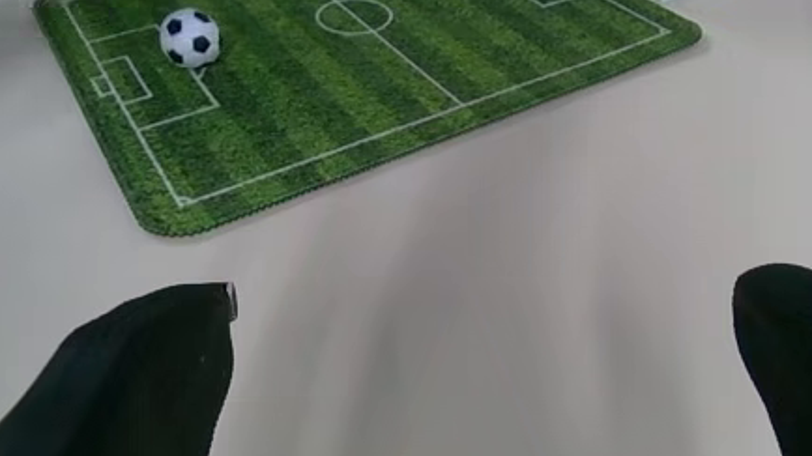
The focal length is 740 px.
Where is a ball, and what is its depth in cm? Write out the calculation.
Position in the image: (188, 36)
Endpoints: (159, 39), (219, 39)
Span in pixels = 219 − 159 = 60 px
Actual span ≈ 2.3 cm
Depth = focal length × actual span / span in pixels = 740 × 2.3 / 60 = 28.4 cm
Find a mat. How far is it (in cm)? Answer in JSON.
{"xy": [414, 58], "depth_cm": 29.1}
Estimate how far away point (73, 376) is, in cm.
7.1
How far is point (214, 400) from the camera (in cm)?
9.8
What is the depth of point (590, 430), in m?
0.17
